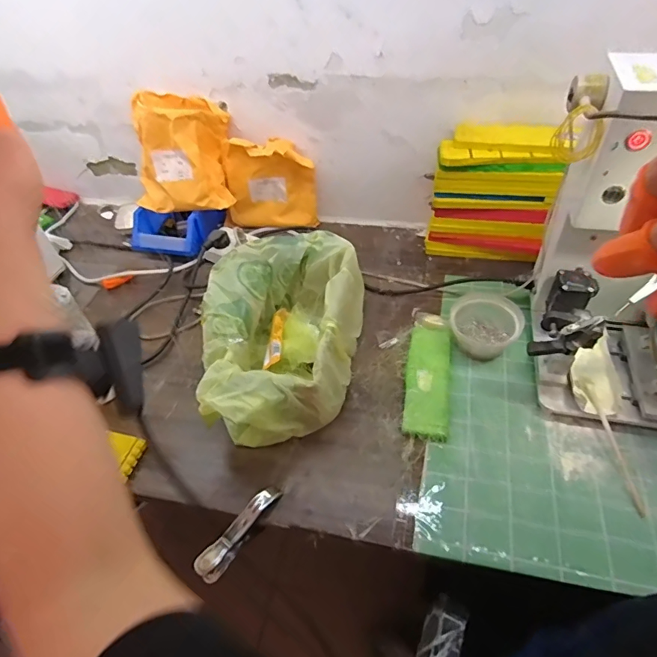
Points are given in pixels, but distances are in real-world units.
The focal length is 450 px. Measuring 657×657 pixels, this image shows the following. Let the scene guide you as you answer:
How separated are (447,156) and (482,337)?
278mm

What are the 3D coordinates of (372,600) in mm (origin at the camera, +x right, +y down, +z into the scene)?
(92, 574, 945)

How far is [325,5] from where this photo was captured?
2.111 ft

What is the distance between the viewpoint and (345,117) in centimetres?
74.7

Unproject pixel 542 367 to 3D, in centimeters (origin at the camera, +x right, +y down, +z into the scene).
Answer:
(27.9, 5.0, 58.6)

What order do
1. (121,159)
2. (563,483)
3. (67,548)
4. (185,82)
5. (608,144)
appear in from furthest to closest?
(121,159) > (185,82) > (563,483) > (608,144) > (67,548)

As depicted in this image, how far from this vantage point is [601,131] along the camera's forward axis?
0.451 m

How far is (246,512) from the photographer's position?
0.517 m

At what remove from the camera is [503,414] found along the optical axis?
1.909 ft

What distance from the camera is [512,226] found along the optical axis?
735 millimetres

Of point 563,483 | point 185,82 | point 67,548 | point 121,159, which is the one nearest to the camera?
point 67,548

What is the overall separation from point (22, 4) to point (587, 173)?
34.96 inches

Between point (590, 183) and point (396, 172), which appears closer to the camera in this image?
point (590, 183)

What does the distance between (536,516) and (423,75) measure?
2.035ft

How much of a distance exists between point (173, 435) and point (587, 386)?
53.9 centimetres

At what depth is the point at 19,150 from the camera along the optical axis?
330 mm

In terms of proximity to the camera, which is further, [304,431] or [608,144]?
[304,431]

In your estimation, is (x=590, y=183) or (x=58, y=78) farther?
(x=58, y=78)

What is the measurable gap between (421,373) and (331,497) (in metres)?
0.207

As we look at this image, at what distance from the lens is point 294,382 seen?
1.718ft

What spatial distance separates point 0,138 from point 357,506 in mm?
479

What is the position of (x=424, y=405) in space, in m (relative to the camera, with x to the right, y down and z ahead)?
(0.125, 0.101, 0.582)

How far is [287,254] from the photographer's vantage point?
643 mm
